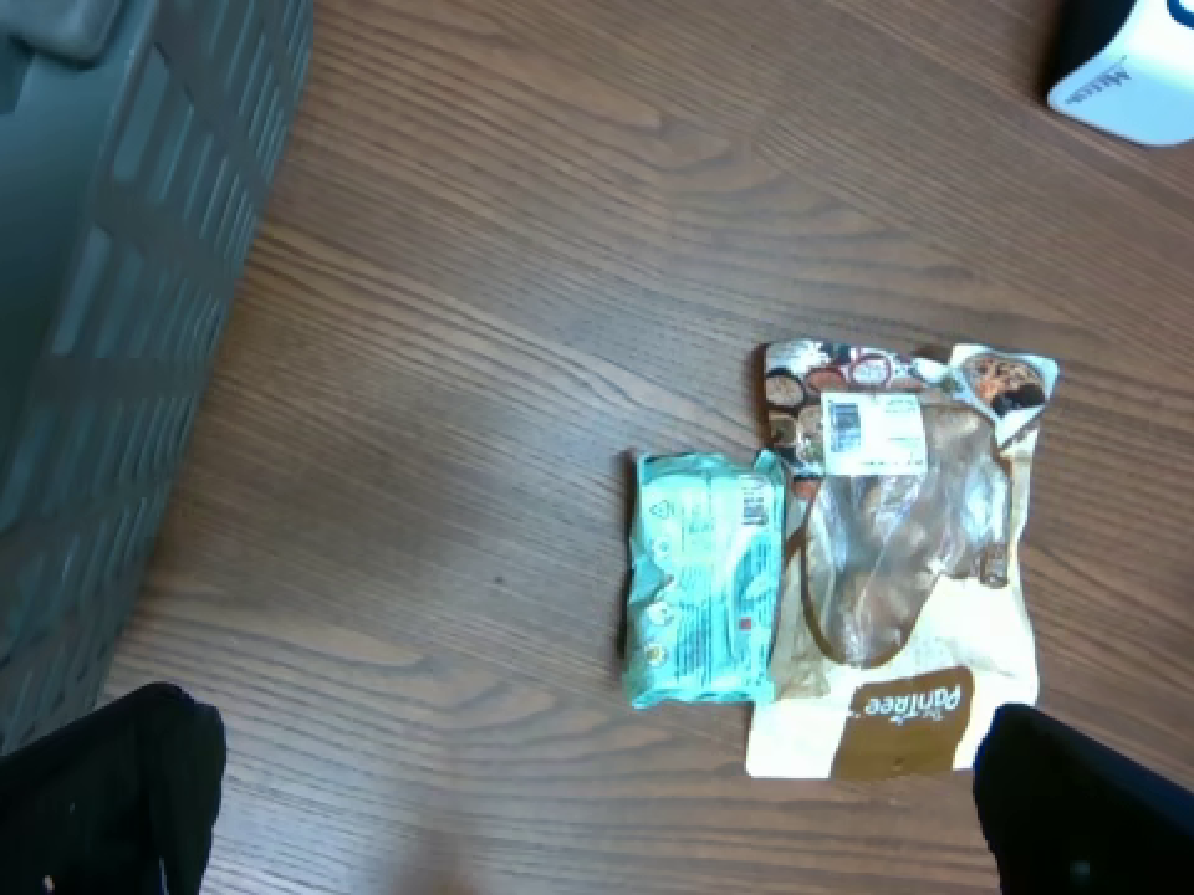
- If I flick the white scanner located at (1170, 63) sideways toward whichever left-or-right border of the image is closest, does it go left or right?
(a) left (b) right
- (b) right
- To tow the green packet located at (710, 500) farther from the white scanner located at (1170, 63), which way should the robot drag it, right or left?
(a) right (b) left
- (b) left
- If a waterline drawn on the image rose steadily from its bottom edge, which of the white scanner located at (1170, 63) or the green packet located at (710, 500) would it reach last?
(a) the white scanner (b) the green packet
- (a) the white scanner
